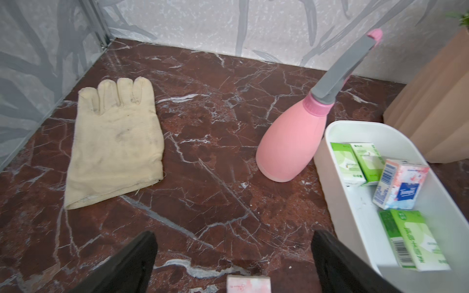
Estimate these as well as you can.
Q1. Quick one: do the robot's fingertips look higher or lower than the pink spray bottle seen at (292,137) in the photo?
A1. lower

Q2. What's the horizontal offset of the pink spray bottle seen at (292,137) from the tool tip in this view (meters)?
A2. 0.077 right

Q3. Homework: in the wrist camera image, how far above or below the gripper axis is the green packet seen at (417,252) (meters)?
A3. 0.140 down

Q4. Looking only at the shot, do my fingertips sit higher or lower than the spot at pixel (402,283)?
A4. higher

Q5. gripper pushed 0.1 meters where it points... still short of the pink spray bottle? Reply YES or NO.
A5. YES

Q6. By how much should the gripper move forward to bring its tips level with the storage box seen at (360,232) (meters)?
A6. 0.070

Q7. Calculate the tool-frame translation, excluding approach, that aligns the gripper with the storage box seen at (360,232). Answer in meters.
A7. 0.154 right / 0.091 down

